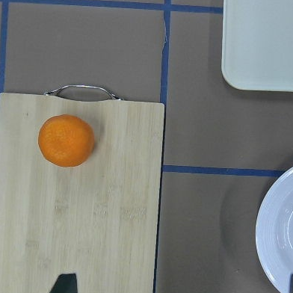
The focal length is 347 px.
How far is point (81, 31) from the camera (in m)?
0.521
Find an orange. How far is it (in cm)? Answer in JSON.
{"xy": [66, 140], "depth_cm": 44.2}
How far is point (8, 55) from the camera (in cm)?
52.1
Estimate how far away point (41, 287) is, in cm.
51.3
